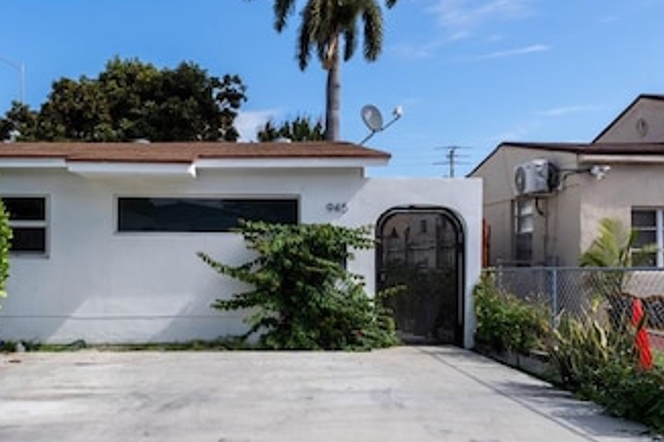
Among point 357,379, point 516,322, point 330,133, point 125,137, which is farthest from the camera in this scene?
point 125,137

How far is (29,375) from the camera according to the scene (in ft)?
28.6

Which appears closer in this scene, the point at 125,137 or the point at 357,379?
the point at 357,379

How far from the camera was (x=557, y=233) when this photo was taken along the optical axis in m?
15.8

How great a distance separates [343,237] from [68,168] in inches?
184

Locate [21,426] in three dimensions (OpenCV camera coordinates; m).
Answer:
(-2.78, 1.85, 6.06)

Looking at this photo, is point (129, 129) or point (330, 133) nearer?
point (330, 133)

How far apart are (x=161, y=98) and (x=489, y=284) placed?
73.6 feet

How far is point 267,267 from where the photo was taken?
38.3ft

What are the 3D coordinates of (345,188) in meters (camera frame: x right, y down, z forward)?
(0.20, -0.56, 12.50)

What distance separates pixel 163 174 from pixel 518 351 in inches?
239

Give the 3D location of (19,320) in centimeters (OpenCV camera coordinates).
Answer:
(-535, 171, 1162)

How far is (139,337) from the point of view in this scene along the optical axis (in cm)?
1194

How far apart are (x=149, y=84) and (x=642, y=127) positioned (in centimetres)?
1998

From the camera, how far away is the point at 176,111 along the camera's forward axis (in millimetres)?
31209

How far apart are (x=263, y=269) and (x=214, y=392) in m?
3.94

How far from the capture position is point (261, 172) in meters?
12.3

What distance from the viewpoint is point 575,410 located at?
744 centimetres

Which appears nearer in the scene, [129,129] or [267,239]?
[267,239]

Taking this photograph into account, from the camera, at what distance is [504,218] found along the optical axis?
18318 mm

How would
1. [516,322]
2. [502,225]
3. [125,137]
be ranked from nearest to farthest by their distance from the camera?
[516,322] → [502,225] → [125,137]

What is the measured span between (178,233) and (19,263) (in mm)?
2775

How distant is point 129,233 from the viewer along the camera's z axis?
12007mm
